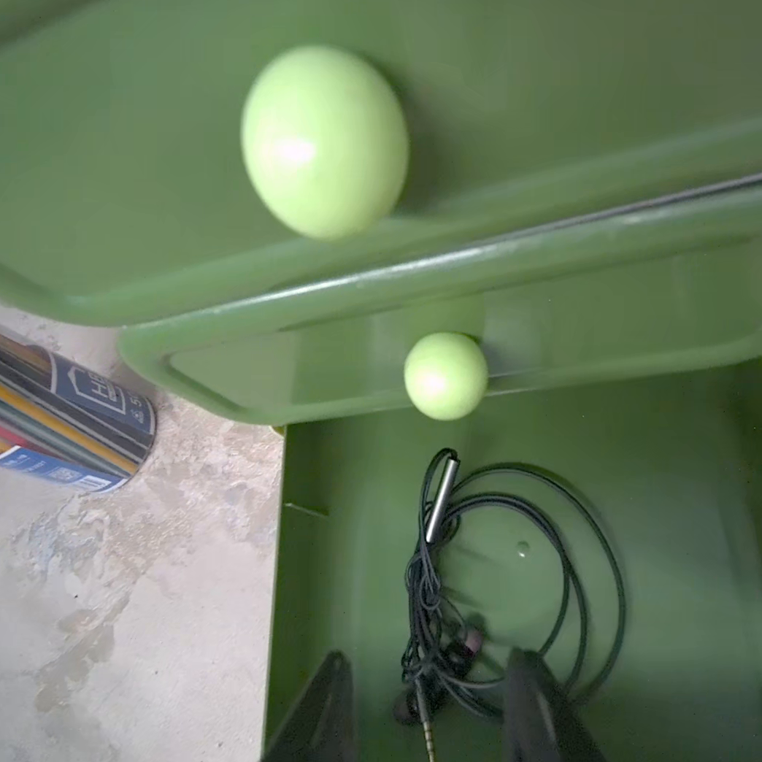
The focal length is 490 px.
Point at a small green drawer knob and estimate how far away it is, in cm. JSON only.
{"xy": [322, 116], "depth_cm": 6.8}
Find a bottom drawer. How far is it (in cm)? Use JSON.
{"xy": [731, 724], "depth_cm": 18.5}
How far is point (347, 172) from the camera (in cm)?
7.1
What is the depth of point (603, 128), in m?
0.082
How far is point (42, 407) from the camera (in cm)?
26.6
